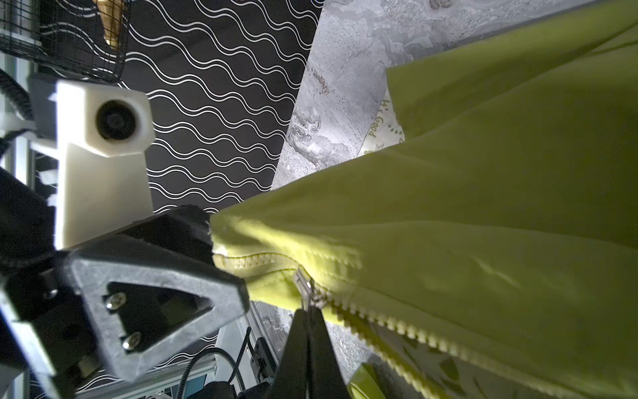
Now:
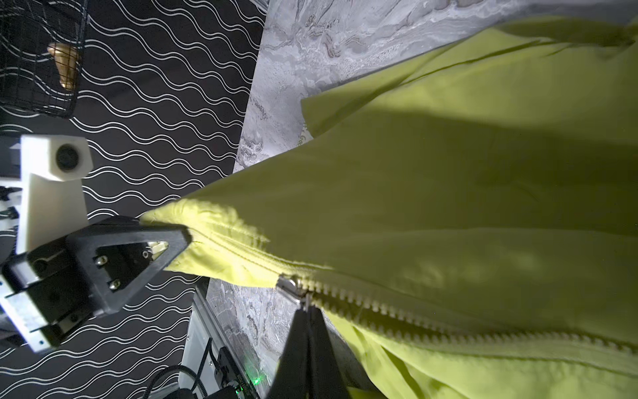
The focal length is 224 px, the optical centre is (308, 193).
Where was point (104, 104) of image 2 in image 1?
[152, 69]
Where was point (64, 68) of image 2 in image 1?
[109, 20]
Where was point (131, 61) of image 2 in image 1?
[181, 18]
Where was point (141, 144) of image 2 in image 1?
[188, 116]
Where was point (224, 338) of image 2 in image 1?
[262, 328]
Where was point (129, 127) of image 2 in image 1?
[177, 96]
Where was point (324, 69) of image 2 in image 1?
[422, 27]
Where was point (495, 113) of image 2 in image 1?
out of view
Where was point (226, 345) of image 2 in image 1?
[264, 336]
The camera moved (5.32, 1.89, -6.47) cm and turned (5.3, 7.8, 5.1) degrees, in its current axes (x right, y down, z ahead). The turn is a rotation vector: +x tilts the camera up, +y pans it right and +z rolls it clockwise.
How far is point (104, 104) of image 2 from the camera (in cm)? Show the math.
Same point in image 1: (152, 69)
Lens distortion: small, but non-square pixels can throw off triangulation
Depth by eye ≈ 42.0 cm
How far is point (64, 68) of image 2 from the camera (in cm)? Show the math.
Same point in image 1: (109, 20)
Lens distortion: small, but non-square pixels can throw off triangulation
Depth by eye ≈ 28.6 cm
